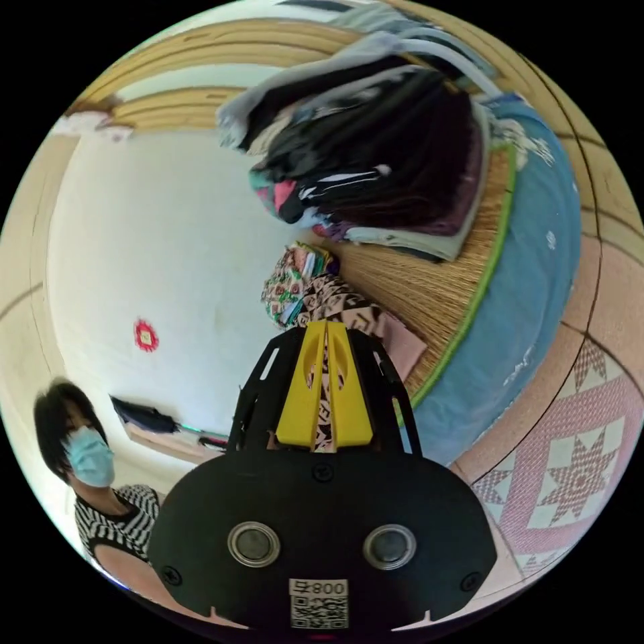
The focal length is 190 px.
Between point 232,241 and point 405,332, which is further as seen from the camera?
point 232,241

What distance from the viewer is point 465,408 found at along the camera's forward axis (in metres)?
0.209

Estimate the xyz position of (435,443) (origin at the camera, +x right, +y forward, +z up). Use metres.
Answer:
(0.184, 0.245, -0.191)

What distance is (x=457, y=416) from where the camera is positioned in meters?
0.217

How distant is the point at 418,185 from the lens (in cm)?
18.0

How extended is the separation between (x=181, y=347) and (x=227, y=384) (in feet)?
1.687

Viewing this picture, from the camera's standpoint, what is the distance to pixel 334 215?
476 millimetres

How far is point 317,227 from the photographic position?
84.3 centimetres

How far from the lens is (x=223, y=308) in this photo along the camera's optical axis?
1160mm

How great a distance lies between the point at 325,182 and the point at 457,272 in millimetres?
301

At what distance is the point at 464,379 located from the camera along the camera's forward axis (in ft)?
0.663

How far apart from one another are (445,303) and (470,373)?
4.08 inches

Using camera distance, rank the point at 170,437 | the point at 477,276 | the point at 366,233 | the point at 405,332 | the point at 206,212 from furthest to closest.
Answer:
the point at 170,437
the point at 206,212
the point at 366,233
the point at 405,332
the point at 477,276

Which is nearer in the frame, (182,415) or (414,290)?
(414,290)

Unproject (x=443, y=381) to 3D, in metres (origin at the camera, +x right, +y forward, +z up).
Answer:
(0.161, 0.218, -0.071)

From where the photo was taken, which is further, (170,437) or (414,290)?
(170,437)

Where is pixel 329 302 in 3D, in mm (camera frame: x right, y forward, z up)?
(7, 317, 45)

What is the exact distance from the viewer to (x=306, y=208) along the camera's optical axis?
644 millimetres

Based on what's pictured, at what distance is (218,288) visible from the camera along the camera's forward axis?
108.4cm

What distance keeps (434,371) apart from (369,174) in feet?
0.983

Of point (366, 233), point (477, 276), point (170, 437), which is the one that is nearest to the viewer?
point (477, 276)

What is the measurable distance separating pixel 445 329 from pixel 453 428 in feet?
0.519

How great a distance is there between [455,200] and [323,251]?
2.055 feet
